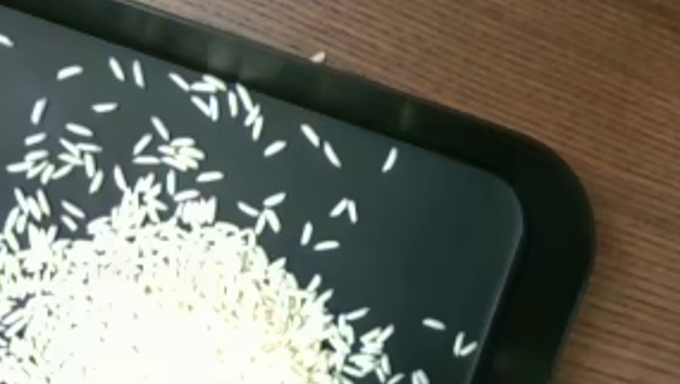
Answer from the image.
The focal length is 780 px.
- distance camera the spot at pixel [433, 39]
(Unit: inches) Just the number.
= 8.3
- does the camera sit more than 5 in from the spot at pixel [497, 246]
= yes
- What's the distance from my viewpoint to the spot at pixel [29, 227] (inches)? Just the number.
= 8.6
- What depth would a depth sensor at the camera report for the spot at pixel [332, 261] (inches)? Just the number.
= 8.4
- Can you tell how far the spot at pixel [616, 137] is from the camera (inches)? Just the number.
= 8.2
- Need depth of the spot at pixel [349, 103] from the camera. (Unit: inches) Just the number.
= 8.2
